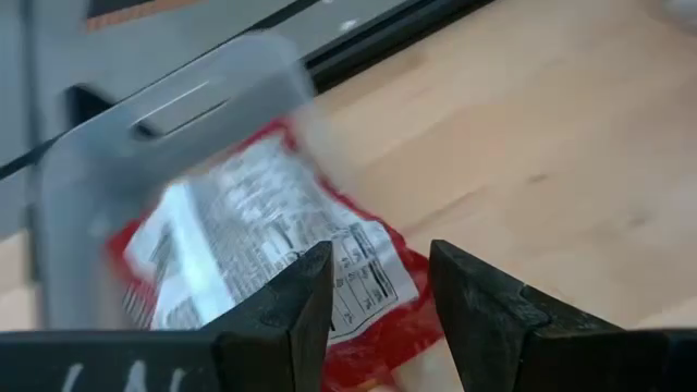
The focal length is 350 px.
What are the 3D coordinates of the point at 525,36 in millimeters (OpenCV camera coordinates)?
(114, -107, 229)

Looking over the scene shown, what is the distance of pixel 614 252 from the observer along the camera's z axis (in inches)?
6.97

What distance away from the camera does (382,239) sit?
134 mm

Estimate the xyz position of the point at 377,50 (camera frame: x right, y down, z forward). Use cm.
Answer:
(1.8, -10.2, 24.0)

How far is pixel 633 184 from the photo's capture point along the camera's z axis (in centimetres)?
18.6

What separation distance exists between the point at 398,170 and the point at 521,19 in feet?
0.441

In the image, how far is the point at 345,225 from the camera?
0.462ft

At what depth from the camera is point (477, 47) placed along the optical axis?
0.234m

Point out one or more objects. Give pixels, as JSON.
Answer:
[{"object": "clear tray", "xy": [163, 98]}, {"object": "red-silver noodle packet", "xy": [261, 250]}]

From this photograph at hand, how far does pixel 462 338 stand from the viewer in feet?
0.271

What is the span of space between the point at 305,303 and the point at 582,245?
0.562 feet

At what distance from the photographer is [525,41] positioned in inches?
8.95

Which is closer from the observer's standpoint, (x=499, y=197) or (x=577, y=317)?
(x=577, y=317)

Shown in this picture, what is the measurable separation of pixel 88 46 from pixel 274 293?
2.208 m

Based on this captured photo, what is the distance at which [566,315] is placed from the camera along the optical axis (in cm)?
6.1

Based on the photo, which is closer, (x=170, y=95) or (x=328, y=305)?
(x=328, y=305)

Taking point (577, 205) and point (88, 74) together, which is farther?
point (88, 74)

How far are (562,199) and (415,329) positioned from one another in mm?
120
